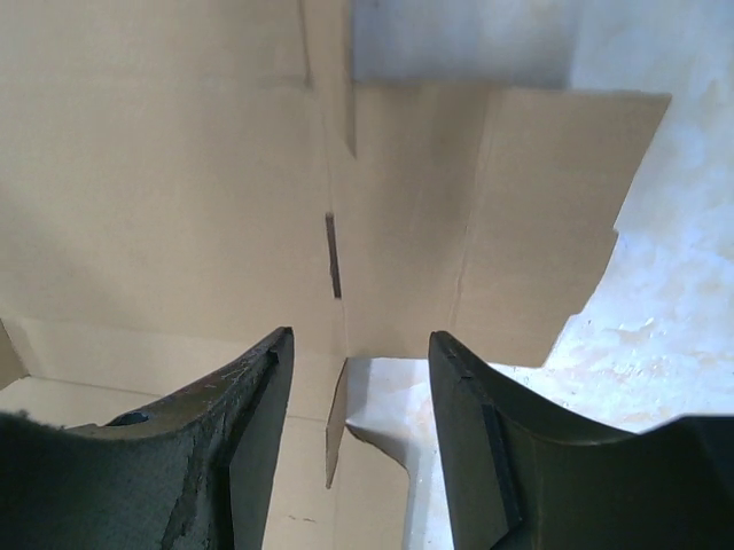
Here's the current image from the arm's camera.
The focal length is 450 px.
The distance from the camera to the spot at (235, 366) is 105 millimetres.
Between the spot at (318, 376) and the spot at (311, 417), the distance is 37 millimetres.
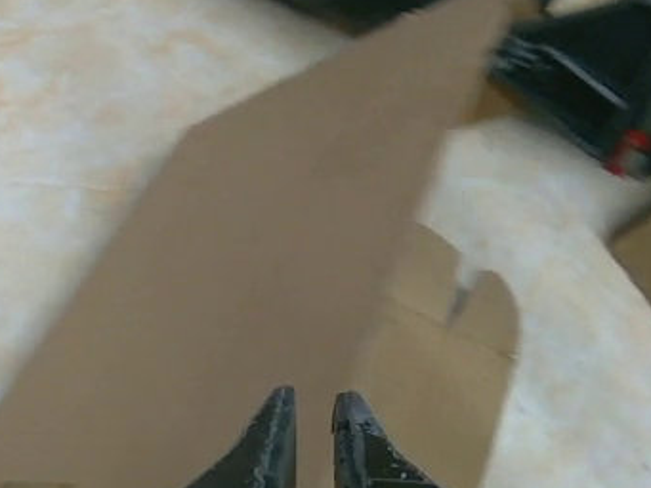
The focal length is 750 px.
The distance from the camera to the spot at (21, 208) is 457 millimetres.
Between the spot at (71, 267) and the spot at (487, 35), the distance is 282 millimetres.
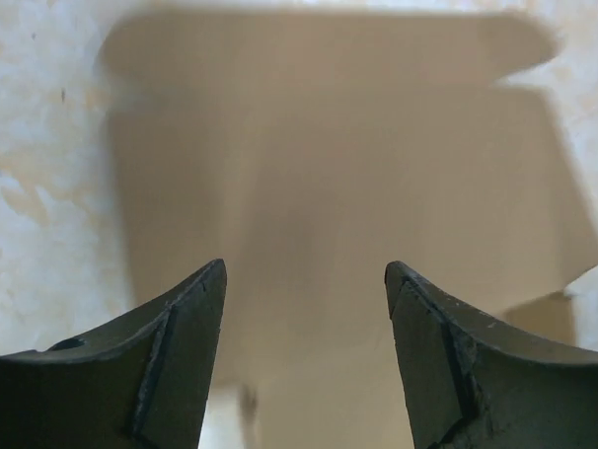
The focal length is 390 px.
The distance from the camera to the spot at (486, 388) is 66 millimetres.
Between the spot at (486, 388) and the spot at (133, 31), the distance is 262 millimetres.
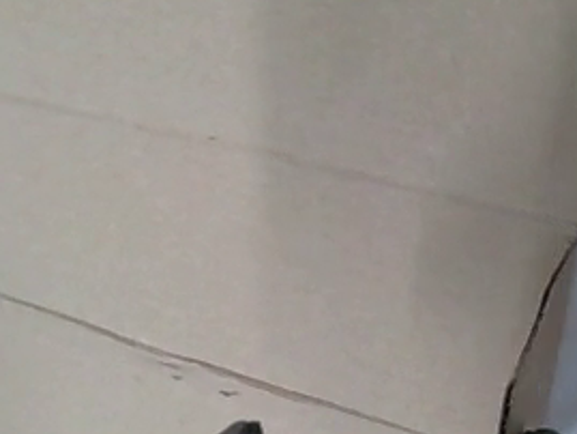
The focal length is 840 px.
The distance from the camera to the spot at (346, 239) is 192 millimetres.
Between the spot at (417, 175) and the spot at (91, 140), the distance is 89 millimetres.
